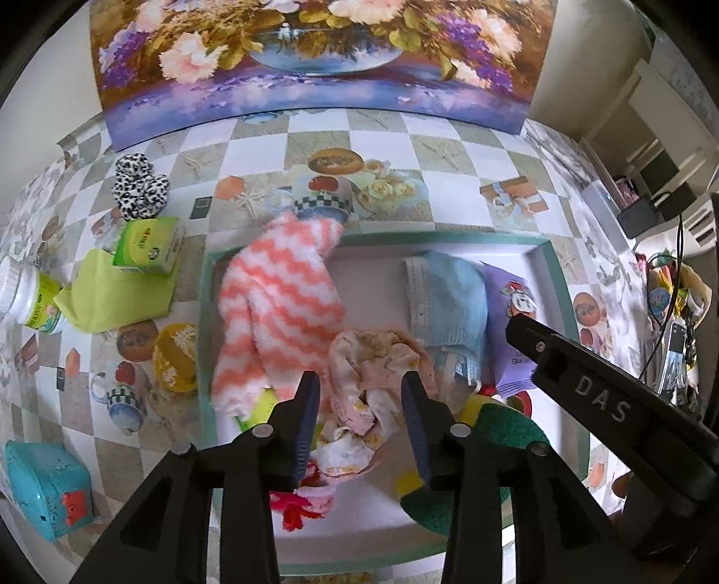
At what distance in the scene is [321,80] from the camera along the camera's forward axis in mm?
234

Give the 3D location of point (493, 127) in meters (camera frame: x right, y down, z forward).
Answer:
(0.190, -0.255, 0.291)

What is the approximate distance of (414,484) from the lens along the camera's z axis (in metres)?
0.15

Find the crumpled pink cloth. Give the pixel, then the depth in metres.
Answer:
(372, 382), 0.143 metres

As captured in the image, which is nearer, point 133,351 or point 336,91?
point 133,351

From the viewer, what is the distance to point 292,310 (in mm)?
157

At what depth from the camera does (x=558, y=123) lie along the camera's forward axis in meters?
0.34

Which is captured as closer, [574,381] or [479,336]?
[574,381]

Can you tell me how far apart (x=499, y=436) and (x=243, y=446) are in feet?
0.46

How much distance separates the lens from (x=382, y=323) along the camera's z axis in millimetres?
199

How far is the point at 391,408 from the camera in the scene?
0.14 metres

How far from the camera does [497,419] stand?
0.14 meters

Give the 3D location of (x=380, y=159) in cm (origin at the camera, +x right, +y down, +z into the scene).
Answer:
(2.2, -14.9, 24.7)

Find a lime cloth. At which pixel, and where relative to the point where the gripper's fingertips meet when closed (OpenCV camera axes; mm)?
(121,296), offset (-216, -46, 52)

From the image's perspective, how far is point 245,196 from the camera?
0.22 m

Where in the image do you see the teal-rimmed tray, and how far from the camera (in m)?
(559, 281), 0.205 m

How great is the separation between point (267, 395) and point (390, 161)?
9.29 inches

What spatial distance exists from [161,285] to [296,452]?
0.655ft

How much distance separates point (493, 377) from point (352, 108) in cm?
32.7

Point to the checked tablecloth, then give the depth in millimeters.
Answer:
(252,148), 239 millimeters

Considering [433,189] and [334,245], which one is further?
[433,189]
